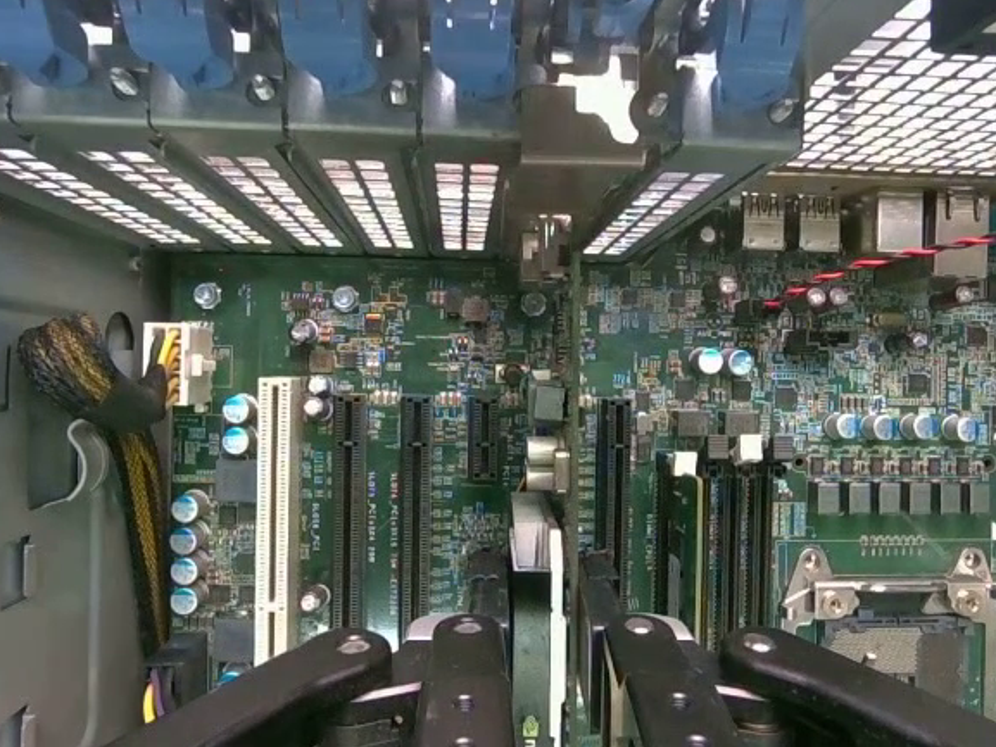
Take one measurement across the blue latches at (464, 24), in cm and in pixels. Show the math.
Physical size ≈ 1.1 cm
Edge pixels: (432, 24), (511, 26)
Size in the image = √((511 - 432)² + (26 - 24)²) = 79 px
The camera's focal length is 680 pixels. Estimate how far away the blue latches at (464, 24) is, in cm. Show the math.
Distance from the camera = focal length × physical size / size in the image = 680 × 1.1 / 79 = 9.5 cm
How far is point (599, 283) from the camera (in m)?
0.217
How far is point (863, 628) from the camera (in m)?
0.220
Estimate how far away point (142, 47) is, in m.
0.092
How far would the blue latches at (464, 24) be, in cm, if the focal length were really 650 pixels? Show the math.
Distance from the camera = focal length × physical size / size in the image = 650 × 1.1 / 79 = 9.1 cm
